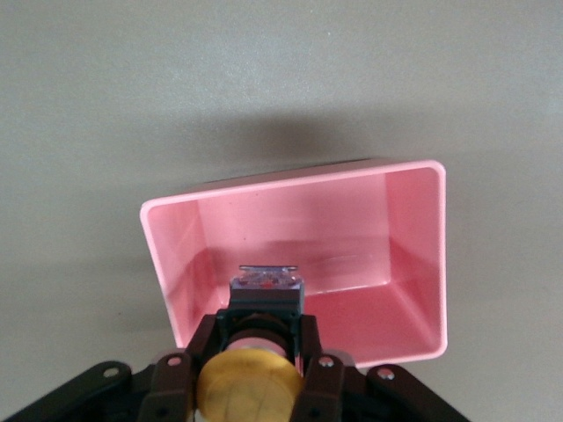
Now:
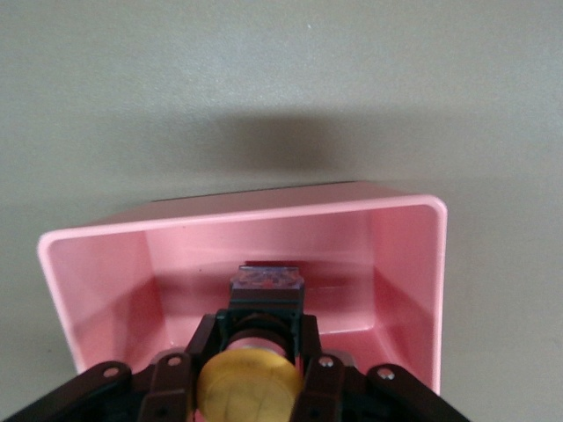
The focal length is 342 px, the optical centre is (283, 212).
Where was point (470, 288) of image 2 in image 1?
[470, 246]
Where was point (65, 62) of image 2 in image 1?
[133, 72]
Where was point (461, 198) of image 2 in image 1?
[459, 169]
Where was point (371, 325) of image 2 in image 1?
[389, 280]
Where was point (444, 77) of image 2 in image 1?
[441, 69]
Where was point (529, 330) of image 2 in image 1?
[522, 280]
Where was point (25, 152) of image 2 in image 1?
[100, 147]
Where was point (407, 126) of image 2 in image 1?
[412, 111]
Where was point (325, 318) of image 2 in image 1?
[348, 275]
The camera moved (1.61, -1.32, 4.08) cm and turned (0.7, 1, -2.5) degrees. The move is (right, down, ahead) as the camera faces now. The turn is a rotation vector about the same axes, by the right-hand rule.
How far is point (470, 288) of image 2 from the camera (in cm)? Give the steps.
Same point in image 1: (470, 246)
Lens distortion: small
Without the rotation = (470, 246) rotated by (-0.7, -1, 2.5) degrees = (461, 258)
Shift in y = 258 - 288 = -30 px
Pixels from centre = 258 - 212 = 46 px
Depth = (focal length * move down - pixels from centre * move ahead) / shift = (342 * (-1.32) - 46 * 4.08) / (-30) = (-451.44 - 187.68) / (-30) = -639.12 / (-30) = 21.3 cm
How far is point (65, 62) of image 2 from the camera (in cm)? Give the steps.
Same point in image 1: (133, 72)
Lens distortion: small
Without the rotation = (133, 72) rotated by (-0.7, -1, 2.5) degrees = (133, 69)
Shift in x = 133 - 65 = 68 px
Pixels from centre = 133 - 283 = -150 px
Depth = (focal length * move right - pixels from centre * move ahead) / shift = (342 * 1.61 - (-150) * 4.08) / 68 = (550.62 - (-612)) / 68 = 1162.62 / 68 = 17.1 cm
